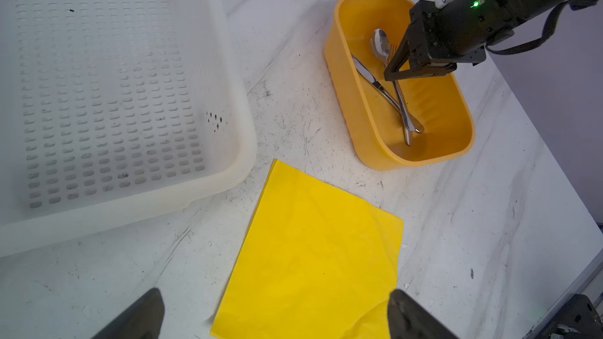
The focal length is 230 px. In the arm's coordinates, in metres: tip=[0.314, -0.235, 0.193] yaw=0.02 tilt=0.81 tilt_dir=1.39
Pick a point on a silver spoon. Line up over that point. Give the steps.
Silver spoon: pixel (380, 44)
Going straight down, the gripper lands at: (244, 275)
Offset right in the image: about 0.195 m
Offset up in the image: about 0.311 m
Image right, in the arm's axes = (cos(yaw), sin(yaw)) = (cos(0.02), sin(0.02)) = (1.000, 0.020)
Image up, in the arm's axes = (-sin(yaw), cos(yaw)) = (-0.020, 1.000)
Move = offset right * image right + offset up * image up = 0.195 * (1.000, 0.020) + 0.311 * (-0.020, 1.000) = (0.189, 0.315) m
Target = tip + move = (0.314, -0.235) + (0.189, 0.315) = (0.503, 0.080) m
Length of the move = sqrt(0.189^2 + 0.315^2) = 0.367 m
Lined up already (within 0.02 m)? 0.367 >= 0.02, so no
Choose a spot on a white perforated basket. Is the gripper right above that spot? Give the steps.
White perforated basket: pixel (109, 130)
Going straight down, the gripper lands at: (244, 275)
Offset right in the image: about -0.158 m
Offset up in the image: about 0.146 m
Image right, in the arm's axes = (cos(yaw), sin(yaw)) = (cos(0.02), sin(0.02)) = (1.000, 0.020)
Image up, in the arm's axes = (-sin(yaw), cos(yaw)) = (-0.020, 1.000)
Move = offset right * image right + offset up * image up = -0.158 * (1.000, 0.020) + 0.146 * (-0.020, 1.000) = (-0.161, 0.143) m
Target = tip + move = (0.314, -0.235) + (-0.161, 0.143) = (0.153, -0.092) m
Length of the move = sqrt((-0.161)^2 + 0.143^2) = 0.215 m
Lined up (within 0.02 m)? 0.215 >= 0.02, so no
